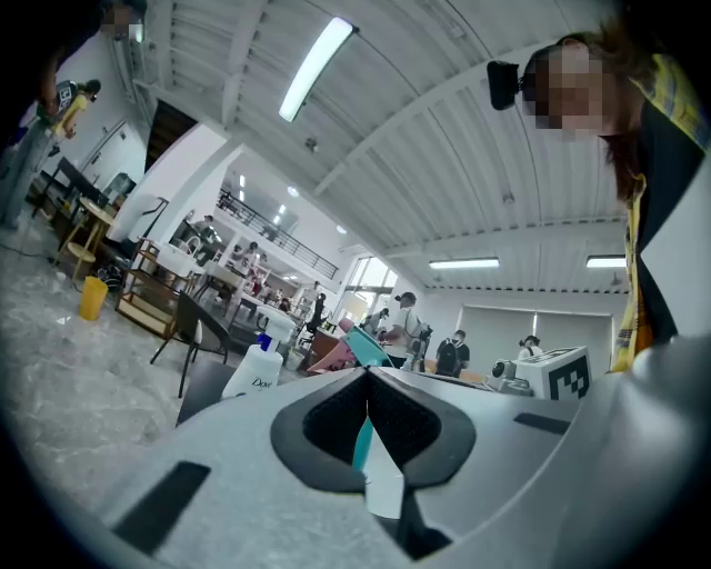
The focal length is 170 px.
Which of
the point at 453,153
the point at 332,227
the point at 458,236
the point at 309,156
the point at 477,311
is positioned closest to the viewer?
the point at 453,153

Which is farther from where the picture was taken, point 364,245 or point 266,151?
point 364,245

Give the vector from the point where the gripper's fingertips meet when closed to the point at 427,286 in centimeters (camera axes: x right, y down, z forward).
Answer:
(183.4, -1.1, 434.7)

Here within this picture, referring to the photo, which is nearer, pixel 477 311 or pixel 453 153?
pixel 453 153

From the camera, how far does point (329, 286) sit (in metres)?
4.89

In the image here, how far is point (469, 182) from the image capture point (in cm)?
150.4

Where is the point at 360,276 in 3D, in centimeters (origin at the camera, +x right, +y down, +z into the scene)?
(0.3, -24.7, 485.9)

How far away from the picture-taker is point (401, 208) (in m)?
2.35

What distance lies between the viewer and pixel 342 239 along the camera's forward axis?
5000 millimetres

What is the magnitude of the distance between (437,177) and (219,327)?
2.49 metres

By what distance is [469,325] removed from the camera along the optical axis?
342.4 centimetres

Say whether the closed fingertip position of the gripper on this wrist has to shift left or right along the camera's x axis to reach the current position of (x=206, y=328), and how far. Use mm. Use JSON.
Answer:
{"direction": "left", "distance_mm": 1124}

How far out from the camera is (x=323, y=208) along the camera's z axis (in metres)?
2.63

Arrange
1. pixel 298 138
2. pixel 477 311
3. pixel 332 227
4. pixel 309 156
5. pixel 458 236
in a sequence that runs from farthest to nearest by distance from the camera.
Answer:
pixel 332 227 → pixel 477 311 → pixel 458 236 → pixel 309 156 → pixel 298 138

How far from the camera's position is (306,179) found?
235.8 centimetres

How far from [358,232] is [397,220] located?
0.76 metres

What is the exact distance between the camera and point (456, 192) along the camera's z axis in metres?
1.72

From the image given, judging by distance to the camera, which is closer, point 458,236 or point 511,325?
point 458,236

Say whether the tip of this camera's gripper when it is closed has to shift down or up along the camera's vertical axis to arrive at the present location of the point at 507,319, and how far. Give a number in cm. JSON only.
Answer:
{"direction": "down", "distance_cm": 68.9}

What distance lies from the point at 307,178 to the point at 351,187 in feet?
2.49

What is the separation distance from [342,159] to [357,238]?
151.7cm

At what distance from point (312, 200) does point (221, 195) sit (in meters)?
4.98

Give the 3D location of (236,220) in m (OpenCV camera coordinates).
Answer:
(-4.319, -2.231, 4.853)

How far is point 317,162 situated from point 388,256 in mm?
2133

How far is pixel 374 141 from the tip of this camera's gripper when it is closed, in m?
2.04

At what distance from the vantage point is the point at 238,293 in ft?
7.10

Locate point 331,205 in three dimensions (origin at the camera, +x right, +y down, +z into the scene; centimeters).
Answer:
(-48.9, -135.4, 267.1)
